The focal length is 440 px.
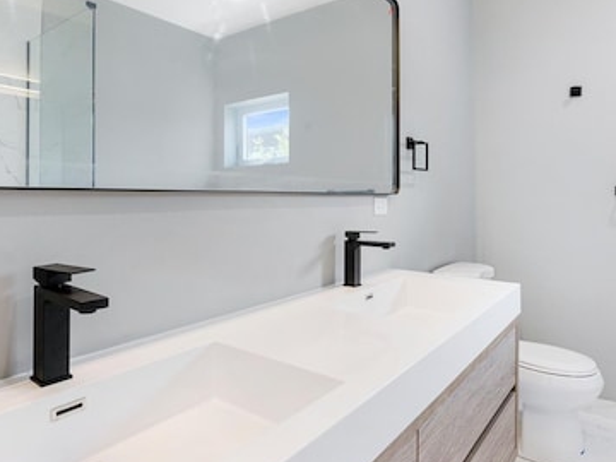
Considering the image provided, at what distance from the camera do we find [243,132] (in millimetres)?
1136

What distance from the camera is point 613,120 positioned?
2300 mm

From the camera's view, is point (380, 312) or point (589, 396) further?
point (589, 396)

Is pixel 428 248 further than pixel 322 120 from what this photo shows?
Yes

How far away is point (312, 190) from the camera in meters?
1.38

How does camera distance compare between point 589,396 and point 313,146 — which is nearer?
point 313,146

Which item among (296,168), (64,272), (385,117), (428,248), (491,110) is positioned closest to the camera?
(64,272)

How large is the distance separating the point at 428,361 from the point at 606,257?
1970 mm

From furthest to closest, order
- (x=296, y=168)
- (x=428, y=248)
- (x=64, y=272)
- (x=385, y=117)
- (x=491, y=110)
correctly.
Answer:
(x=491, y=110) > (x=428, y=248) > (x=385, y=117) > (x=296, y=168) > (x=64, y=272)

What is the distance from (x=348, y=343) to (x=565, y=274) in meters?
1.84

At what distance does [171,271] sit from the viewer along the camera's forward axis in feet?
3.15

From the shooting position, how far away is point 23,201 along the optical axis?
0.71 meters

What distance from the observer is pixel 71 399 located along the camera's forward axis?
0.69 metres

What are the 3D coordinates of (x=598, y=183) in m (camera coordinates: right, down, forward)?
(1.51, -0.26, 2.36)

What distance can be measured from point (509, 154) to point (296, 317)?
2000 mm

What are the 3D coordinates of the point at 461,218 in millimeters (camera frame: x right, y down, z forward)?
(863, -84, 2546)

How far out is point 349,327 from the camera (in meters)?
1.23

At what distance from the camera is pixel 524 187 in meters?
2.58

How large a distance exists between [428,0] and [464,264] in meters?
1.35

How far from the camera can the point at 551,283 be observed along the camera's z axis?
254cm

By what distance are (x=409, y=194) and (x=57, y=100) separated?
154 centimetres

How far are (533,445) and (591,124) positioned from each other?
161 centimetres

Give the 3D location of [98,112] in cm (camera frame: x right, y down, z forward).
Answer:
(-40, -23, 80)
